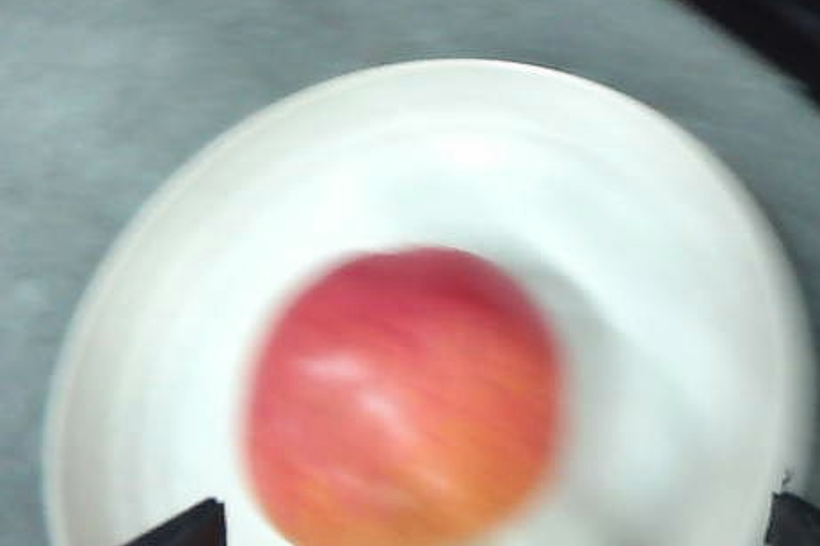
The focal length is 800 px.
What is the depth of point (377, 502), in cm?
17.8
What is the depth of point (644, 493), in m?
0.217
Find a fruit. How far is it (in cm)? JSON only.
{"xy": [402, 408], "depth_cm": 17.7}
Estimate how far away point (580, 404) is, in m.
0.228
